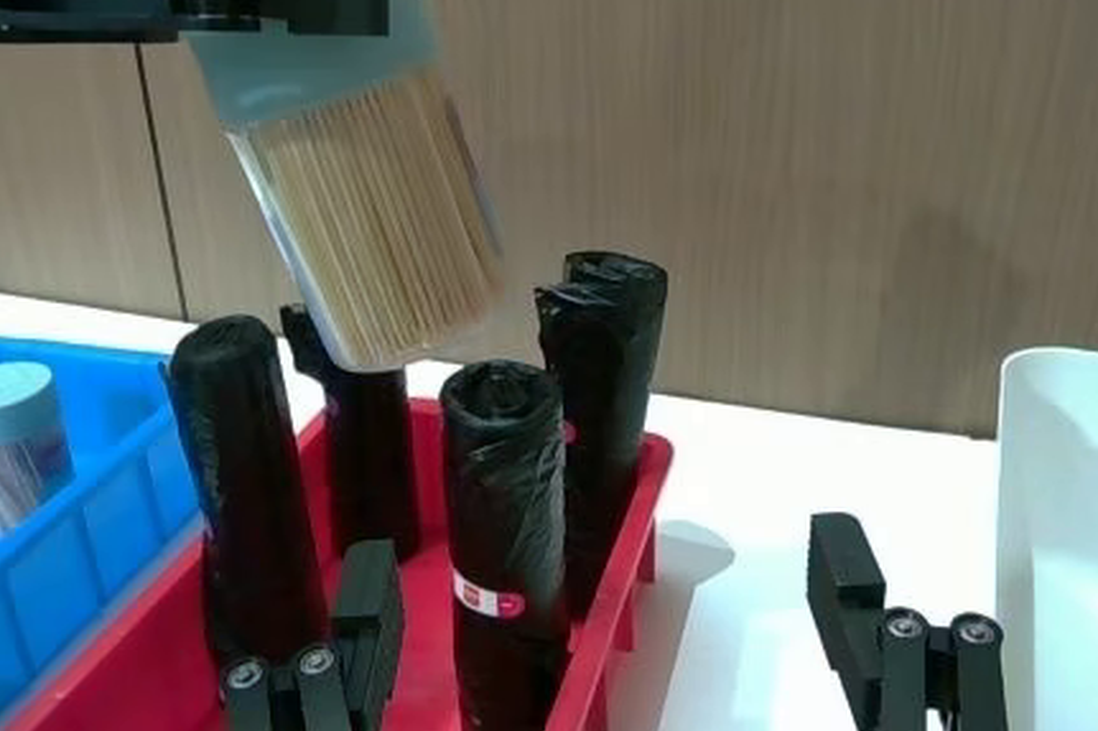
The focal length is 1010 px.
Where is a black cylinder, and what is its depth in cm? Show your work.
Position in the image: (503, 413)
Edge pixels: (454, 574), (561, 569)
Size in the image = sqrt((561 - 454)^2 + (574 - 569)^2) = 107 px
Actual size: about 3.7 cm
Depth = focal length * actual size / size in the image = 1010 * 3.7 / 107 = 34.9 cm
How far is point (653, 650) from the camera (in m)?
0.450
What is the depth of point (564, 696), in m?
0.333
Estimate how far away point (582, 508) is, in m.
0.446
